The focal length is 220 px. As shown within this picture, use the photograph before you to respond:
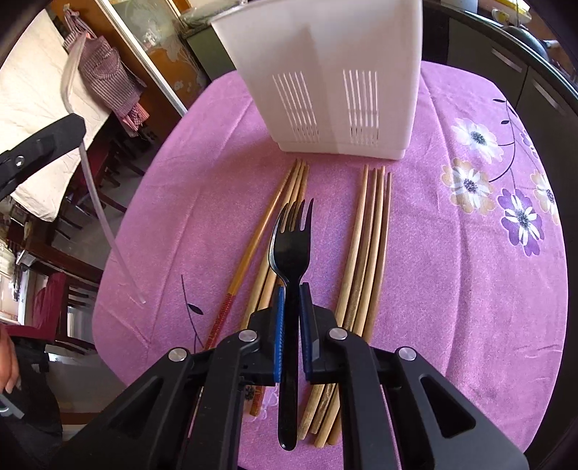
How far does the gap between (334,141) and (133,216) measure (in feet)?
0.950

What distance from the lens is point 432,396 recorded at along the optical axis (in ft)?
0.154

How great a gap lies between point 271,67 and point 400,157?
0.456 feet

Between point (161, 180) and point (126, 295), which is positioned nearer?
point (126, 295)

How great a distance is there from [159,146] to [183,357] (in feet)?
7.418

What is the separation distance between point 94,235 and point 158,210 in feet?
7.283

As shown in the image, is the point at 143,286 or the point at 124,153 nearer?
the point at 143,286

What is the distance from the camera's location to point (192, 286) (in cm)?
19.8

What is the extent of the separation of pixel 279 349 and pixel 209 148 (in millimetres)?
279

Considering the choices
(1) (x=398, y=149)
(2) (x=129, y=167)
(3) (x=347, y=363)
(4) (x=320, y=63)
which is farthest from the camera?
(2) (x=129, y=167)

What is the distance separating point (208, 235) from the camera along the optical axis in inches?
8.50

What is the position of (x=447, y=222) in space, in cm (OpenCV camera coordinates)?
(13.4, -1.1, 15.5)

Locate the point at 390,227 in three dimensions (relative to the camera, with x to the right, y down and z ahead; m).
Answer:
(0.082, -0.006, 0.169)

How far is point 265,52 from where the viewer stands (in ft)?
0.389

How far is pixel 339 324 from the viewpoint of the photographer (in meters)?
0.148

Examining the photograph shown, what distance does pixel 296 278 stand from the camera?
0.123m

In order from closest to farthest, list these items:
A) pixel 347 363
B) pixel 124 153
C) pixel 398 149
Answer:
pixel 347 363
pixel 398 149
pixel 124 153

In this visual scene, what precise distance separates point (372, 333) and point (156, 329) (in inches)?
8.09

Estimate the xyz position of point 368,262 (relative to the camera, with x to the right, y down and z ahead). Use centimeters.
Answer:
(6.0, 2.1, 16.1)

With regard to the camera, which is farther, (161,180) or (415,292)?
(161,180)

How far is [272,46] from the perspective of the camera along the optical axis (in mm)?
112

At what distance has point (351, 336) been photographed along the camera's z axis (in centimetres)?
7.6

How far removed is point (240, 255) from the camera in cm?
19.7
